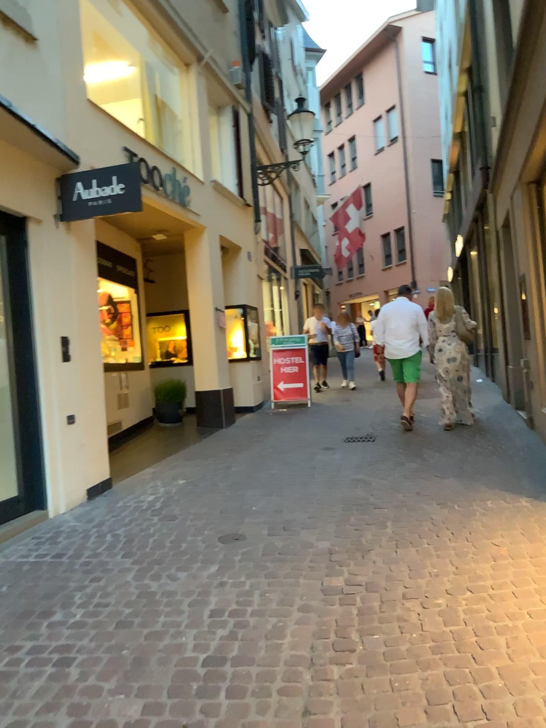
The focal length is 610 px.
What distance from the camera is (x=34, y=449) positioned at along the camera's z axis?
457cm

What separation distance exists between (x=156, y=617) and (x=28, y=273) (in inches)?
114

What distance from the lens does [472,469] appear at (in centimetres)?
493

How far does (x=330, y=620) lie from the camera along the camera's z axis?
9.07ft

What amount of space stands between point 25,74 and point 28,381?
2.26 m

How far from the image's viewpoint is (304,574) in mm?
3277

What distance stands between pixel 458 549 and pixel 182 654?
165 centimetres

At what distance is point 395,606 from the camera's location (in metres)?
2.82

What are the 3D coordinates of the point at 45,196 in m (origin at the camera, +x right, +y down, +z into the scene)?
(-1.83, -1.29, 4.91)

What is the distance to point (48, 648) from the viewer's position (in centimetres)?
264

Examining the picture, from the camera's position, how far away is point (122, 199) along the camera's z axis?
4.84m

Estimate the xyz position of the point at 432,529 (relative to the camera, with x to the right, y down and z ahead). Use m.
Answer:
(0.98, 1.06, 3.73)

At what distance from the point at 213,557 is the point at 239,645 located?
101 cm

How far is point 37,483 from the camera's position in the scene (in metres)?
4.57

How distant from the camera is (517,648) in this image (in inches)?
92.6

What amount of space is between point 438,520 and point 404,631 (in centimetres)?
137

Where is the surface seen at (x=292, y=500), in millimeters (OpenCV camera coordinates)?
(159, 1090, 4590)

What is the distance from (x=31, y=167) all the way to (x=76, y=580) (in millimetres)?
3087
